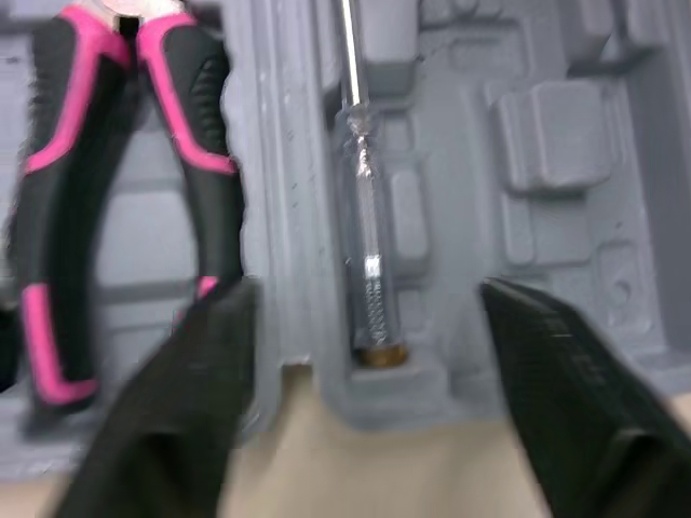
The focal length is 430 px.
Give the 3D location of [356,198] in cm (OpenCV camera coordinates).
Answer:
(0.3, -1.7, 11.8)

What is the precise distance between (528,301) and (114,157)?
0.368 ft

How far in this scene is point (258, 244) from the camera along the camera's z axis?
104mm

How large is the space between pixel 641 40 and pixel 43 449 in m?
0.206

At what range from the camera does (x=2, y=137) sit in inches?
4.69

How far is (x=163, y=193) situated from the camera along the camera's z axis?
0.386 ft

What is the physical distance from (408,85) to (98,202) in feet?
0.309

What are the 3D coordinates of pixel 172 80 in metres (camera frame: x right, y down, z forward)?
(-0.043, -0.044, 0.104)

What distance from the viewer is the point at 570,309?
0.248 ft

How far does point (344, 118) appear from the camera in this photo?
118 millimetres

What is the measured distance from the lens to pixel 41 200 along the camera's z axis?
10.1cm

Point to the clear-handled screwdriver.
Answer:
(367, 232)

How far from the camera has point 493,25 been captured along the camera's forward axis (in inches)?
5.22

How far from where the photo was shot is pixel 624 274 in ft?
0.431

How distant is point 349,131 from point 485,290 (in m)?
0.057
